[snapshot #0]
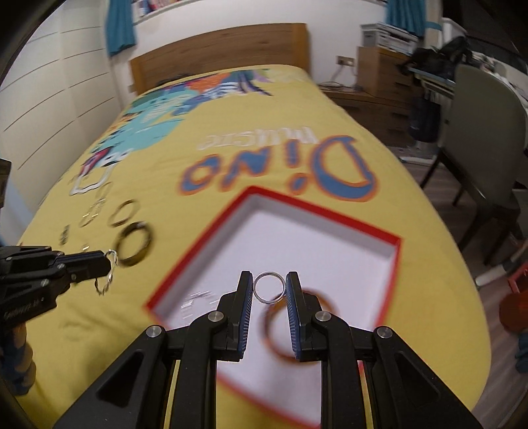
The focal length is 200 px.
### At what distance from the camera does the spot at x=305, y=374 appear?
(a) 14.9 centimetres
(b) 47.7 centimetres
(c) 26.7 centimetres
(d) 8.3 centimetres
a

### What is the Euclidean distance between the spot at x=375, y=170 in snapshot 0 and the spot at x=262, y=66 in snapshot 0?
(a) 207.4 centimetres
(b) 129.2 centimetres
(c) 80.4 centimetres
b

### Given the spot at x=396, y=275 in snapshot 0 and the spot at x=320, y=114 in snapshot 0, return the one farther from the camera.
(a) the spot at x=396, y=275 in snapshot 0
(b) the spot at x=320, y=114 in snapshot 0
b

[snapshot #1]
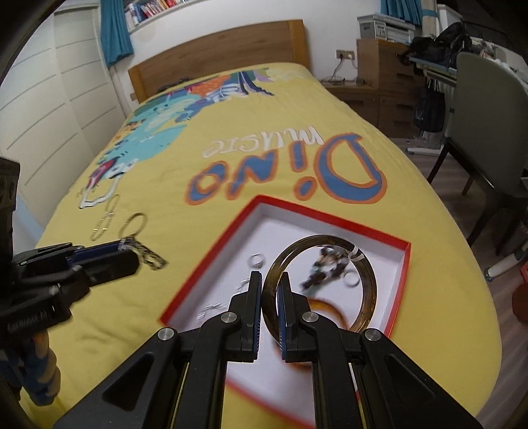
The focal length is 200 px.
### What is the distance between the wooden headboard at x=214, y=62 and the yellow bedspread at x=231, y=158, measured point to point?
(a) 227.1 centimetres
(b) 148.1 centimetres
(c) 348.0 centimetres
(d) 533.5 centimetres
b

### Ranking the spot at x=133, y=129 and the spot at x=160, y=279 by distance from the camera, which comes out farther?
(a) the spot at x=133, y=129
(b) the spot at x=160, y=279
a

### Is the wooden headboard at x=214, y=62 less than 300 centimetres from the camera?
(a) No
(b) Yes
b

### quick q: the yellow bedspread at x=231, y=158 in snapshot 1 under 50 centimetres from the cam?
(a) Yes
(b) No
a

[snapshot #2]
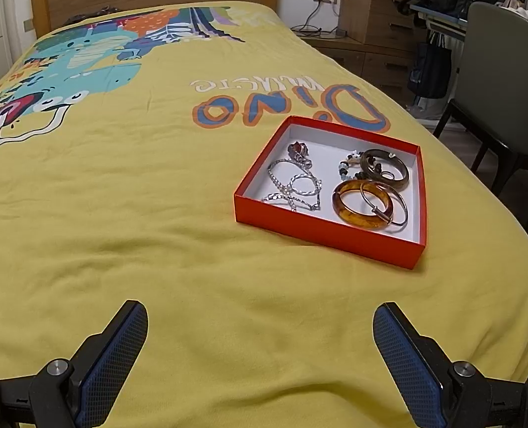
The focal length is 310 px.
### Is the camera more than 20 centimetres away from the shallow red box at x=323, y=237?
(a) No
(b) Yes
b

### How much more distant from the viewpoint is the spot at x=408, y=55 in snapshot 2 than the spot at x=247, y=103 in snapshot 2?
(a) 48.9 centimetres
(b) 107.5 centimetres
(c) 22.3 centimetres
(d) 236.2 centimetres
b

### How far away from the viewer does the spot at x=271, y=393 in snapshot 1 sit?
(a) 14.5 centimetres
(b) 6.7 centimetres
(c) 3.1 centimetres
a

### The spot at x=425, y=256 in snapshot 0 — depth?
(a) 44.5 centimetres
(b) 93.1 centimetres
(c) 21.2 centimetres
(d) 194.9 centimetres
c

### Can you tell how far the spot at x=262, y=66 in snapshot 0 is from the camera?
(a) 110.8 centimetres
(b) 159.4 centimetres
a

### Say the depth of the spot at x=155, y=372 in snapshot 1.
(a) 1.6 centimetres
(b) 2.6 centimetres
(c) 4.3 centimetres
c

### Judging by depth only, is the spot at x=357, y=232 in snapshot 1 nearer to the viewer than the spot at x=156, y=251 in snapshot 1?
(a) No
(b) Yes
b

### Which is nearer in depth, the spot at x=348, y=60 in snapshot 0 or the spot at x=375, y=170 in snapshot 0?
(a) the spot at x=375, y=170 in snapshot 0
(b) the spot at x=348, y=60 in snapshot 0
a

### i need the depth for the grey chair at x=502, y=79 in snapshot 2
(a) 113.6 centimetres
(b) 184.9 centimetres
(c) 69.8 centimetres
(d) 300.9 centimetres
c

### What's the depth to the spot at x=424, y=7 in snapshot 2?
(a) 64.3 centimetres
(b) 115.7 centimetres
b

